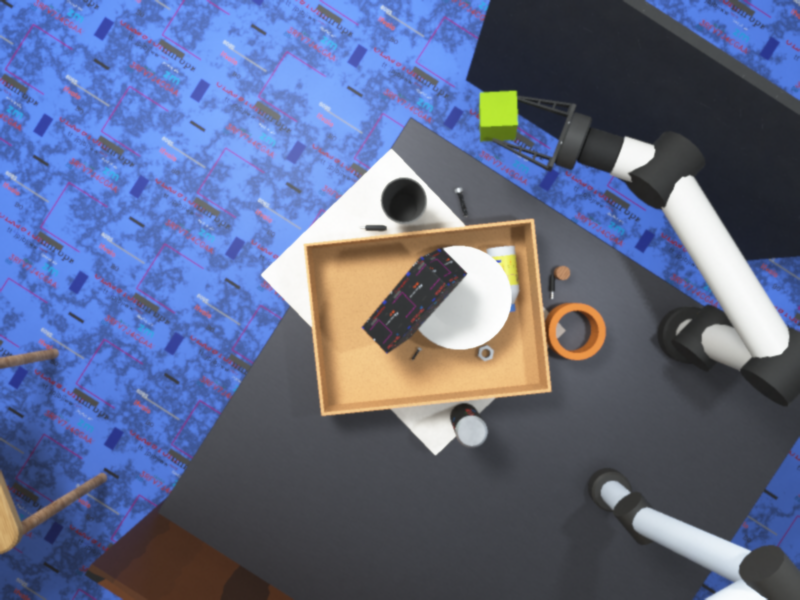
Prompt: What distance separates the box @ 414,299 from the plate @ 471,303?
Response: About 17.0 centimeters.

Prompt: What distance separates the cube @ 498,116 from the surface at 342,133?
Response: About 97.0 centimeters.

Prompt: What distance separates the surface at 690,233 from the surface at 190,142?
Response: About 142.6 centimeters.

